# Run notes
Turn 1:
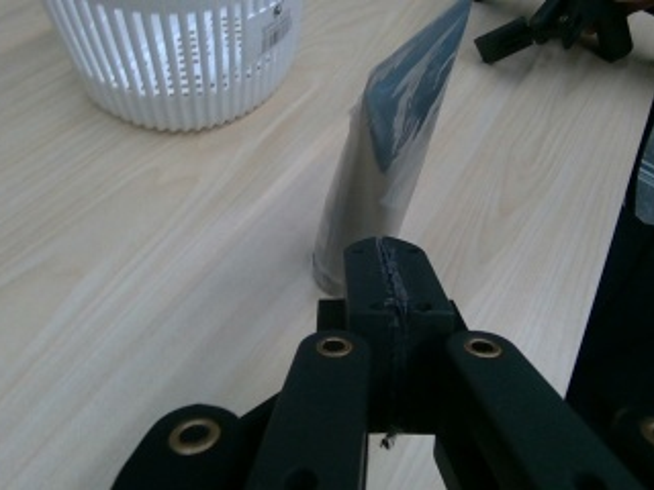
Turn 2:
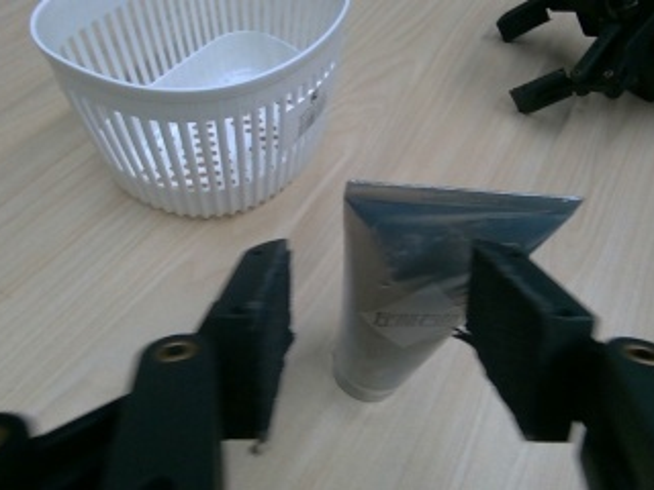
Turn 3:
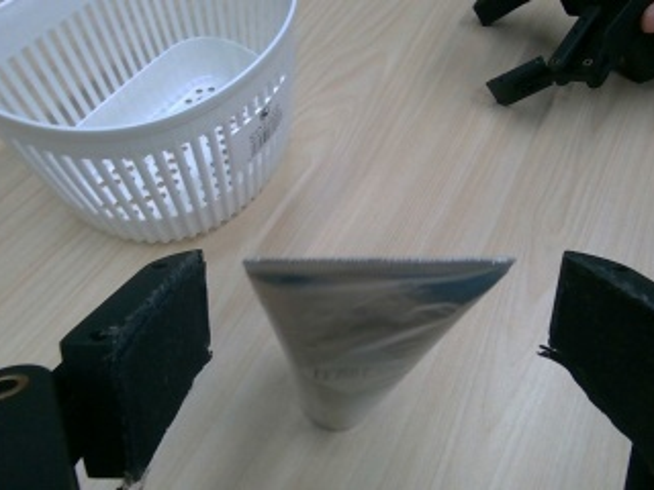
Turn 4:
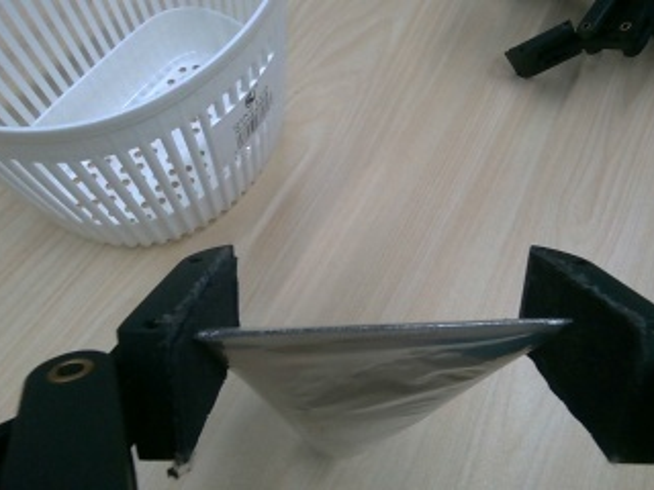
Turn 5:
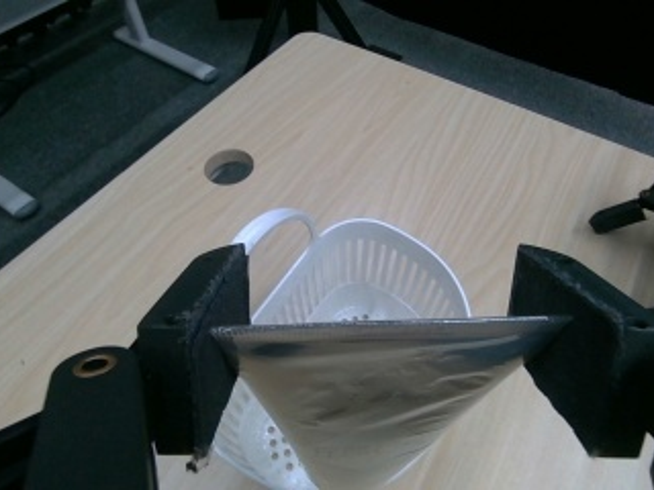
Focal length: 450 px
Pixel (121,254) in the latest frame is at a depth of 15.5 inches.
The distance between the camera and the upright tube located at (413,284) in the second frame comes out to 4.9 inches.
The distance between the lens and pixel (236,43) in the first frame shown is 9.4 inches.
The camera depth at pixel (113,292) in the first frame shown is 8.7 inches.
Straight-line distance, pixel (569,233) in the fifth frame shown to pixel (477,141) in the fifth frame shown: 5.3 inches.
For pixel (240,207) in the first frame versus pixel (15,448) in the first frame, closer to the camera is pixel (15,448) in the first frame.
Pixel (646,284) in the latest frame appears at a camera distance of 14.4 inches.
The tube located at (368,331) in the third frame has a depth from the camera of 4.6 inches.
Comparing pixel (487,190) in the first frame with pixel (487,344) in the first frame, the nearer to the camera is pixel (487,344) in the first frame.
